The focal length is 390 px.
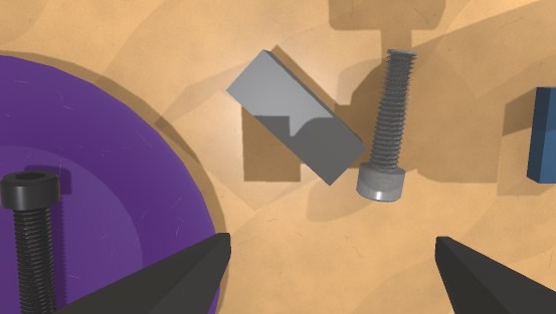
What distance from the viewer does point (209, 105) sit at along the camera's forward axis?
0.219 m

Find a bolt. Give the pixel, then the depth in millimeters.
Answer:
(388, 131), 191 millimeters

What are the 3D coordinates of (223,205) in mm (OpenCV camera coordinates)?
(-30, 28, 231)

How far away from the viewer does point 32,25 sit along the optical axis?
22.1 centimetres

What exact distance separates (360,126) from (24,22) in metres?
0.182

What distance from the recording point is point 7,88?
21.7 cm

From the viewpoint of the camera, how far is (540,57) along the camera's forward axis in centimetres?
19.1

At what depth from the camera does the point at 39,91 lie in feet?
0.705

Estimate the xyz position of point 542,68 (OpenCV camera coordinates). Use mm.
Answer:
(143, -48, 192)

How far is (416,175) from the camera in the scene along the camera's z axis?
0.700ft

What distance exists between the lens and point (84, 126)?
0.218 metres

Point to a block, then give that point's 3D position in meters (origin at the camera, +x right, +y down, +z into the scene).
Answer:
(297, 116), at (0.010, -0.019, 0.187)

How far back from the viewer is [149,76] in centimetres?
21.9

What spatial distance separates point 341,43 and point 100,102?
0.414ft
